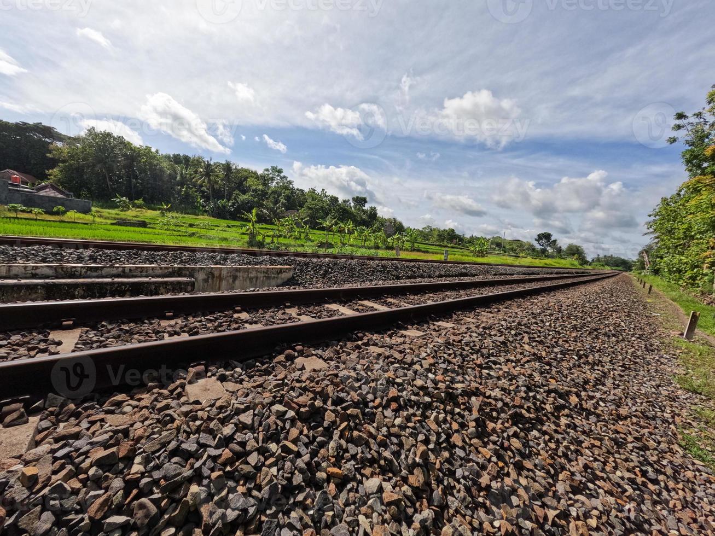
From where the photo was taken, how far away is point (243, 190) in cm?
7544

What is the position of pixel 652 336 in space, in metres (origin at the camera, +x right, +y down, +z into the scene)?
(7.75, 1.80, 7.43)

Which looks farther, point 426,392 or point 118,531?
point 426,392

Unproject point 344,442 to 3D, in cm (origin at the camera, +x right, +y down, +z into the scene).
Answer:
(-9, 121, 197)

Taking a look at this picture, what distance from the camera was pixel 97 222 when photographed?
23.2 m

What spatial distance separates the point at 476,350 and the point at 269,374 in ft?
8.72

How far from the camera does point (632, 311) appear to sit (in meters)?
10.3

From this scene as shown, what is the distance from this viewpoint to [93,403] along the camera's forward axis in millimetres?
2029

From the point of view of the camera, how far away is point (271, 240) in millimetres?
22328

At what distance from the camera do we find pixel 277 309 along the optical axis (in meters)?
4.72

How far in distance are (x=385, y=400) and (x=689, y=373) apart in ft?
21.8

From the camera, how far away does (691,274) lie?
59.8 ft

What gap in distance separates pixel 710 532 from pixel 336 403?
2.97 meters

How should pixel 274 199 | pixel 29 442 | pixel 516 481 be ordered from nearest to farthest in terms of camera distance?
pixel 29 442 < pixel 516 481 < pixel 274 199

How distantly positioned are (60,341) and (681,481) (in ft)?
20.2

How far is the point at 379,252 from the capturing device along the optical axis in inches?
1068

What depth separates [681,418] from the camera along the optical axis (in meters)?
3.76

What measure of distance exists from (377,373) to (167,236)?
19979 mm

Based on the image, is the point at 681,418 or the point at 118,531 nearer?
the point at 118,531

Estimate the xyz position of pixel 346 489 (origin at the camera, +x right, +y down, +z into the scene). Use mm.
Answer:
(-65, 1319, 1683)

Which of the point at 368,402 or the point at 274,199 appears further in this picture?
the point at 274,199

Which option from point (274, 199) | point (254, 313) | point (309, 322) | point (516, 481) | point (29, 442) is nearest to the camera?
point (29, 442)

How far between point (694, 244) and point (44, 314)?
2808cm
